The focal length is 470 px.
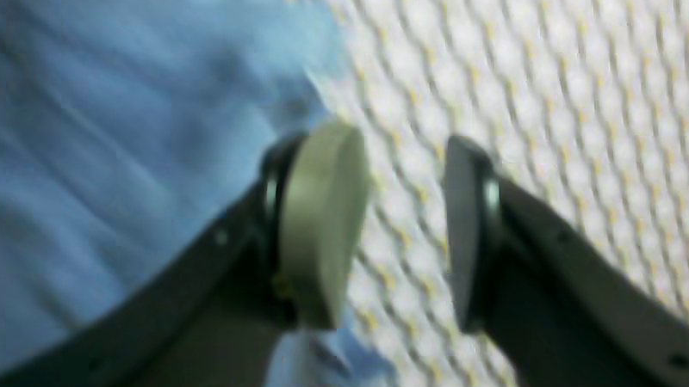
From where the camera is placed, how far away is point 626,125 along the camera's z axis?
0.293 meters

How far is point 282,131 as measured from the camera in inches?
9.51

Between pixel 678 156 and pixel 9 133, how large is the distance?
38.7 cm

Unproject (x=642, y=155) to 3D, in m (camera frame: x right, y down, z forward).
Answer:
(0.201, -0.026, 0.300)

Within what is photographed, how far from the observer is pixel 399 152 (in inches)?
10.16

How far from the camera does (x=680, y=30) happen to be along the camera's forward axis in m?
0.291

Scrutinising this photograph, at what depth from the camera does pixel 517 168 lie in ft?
0.910

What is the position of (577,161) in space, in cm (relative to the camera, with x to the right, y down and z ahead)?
(14.9, -2.1, 28.7)

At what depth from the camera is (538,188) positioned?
284 mm

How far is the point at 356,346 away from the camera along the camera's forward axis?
0.272m

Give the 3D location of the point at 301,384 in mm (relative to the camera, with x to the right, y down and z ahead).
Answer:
(-23, 108, 268)

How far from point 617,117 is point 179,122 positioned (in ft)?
0.857

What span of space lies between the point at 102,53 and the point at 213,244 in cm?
17.4

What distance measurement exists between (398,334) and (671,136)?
0.230 meters

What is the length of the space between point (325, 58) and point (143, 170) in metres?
0.102

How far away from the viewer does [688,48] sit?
0.968 ft

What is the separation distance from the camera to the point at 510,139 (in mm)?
273

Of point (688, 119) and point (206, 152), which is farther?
point (688, 119)

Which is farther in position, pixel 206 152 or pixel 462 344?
pixel 462 344

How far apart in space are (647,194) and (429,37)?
0.192 m

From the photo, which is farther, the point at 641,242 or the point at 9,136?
the point at 641,242
